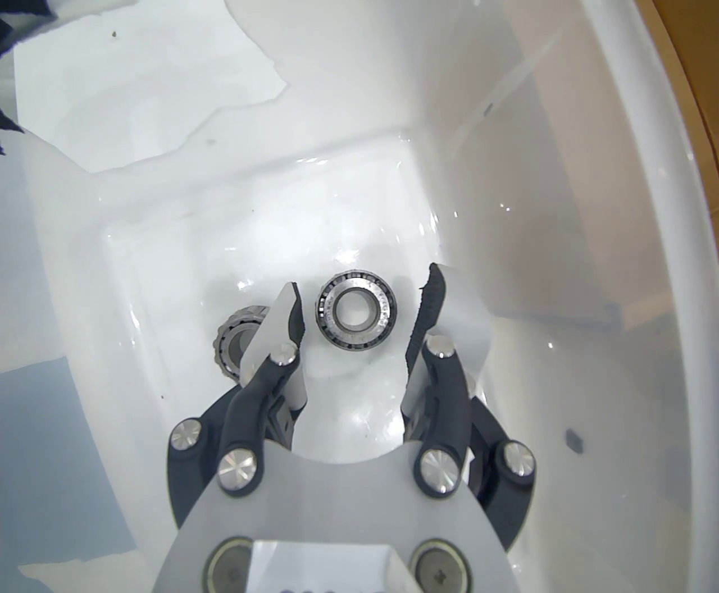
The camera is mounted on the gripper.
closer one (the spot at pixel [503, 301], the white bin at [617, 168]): white bin at [617, 168]
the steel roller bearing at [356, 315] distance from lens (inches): 5.5
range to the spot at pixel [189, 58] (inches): 5.3
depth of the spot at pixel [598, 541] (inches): 3.6
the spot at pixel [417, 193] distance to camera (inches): 5.5
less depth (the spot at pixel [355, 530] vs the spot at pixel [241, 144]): spot at pixel [355, 530]
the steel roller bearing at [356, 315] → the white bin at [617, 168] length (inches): 4.3
